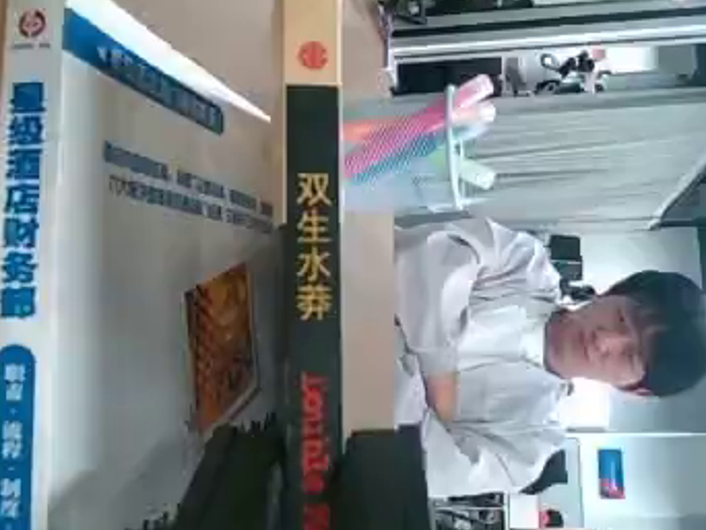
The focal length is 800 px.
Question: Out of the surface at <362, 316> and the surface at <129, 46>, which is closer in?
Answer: surface at <129, 46>

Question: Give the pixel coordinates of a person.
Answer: <527, 330>

